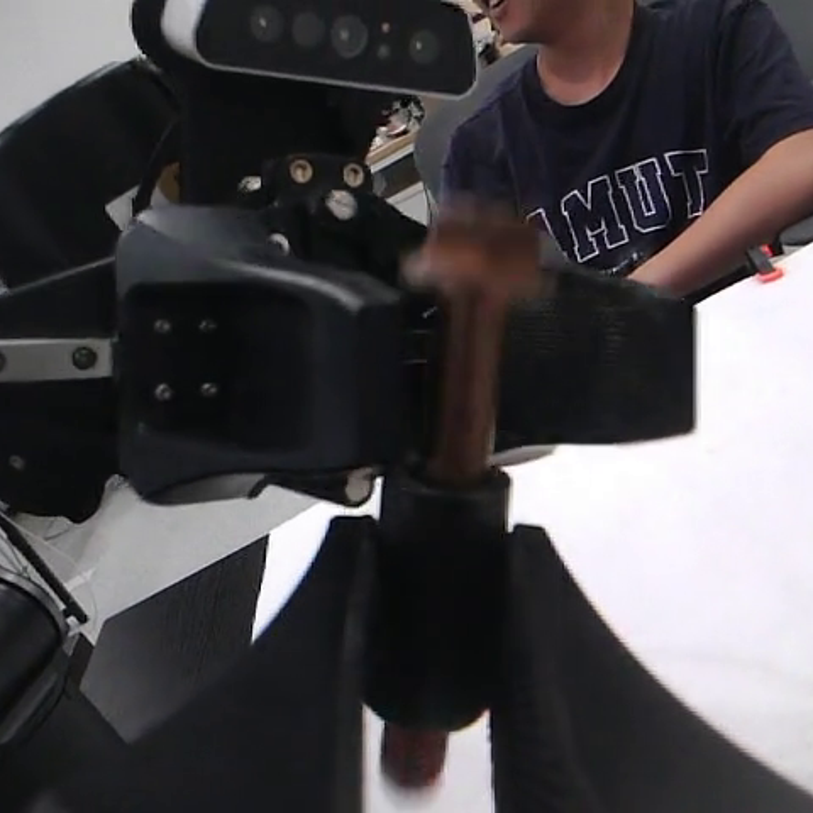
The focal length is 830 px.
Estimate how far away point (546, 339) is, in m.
0.113
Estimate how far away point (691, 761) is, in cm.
6.6
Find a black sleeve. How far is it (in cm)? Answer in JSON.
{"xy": [436, 595], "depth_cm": 10.5}
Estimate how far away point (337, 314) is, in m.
0.113
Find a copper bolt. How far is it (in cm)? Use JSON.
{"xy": [470, 373], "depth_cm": 10.2}
